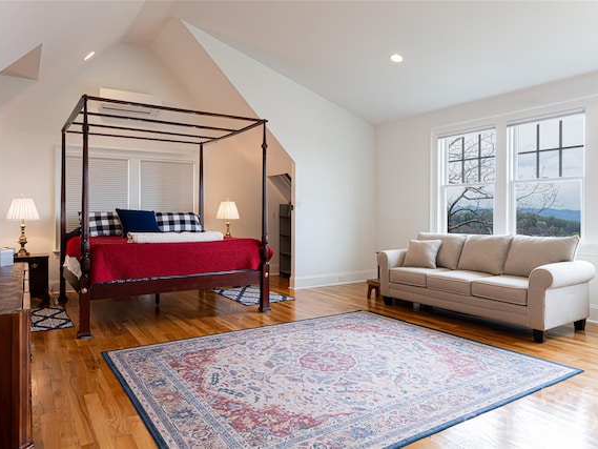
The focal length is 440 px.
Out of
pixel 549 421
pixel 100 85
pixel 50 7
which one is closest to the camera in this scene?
pixel 549 421

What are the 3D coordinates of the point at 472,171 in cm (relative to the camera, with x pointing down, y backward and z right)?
(-67, -549, 221)

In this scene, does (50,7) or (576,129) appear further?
(576,129)

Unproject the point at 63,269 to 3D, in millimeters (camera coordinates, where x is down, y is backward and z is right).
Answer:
(510, -5008, -2651)

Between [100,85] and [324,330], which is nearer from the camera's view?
[324,330]

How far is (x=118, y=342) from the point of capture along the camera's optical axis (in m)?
3.64

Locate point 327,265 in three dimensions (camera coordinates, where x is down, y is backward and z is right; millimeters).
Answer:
(596, -6333, 416)

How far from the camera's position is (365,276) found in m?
6.77

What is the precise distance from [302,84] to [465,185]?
256 centimetres

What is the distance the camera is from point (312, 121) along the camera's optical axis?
20.1 feet

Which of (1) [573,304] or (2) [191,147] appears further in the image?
(2) [191,147]

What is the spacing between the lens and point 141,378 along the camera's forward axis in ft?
9.29

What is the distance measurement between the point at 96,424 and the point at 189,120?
17.1 ft

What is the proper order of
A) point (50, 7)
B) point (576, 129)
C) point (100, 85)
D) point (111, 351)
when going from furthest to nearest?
point (100, 85) → point (576, 129) → point (111, 351) → point (50, 7)

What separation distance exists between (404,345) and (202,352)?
5.22 feet

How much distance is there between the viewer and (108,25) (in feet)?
14.8

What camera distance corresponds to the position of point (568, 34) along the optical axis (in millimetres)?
3687

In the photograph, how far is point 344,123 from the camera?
21.2ft

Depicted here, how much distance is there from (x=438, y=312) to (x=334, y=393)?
2.47m

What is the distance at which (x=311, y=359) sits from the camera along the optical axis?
10.5 ft

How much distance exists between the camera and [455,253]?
4.89 m

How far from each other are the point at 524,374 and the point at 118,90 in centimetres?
586

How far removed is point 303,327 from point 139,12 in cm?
397
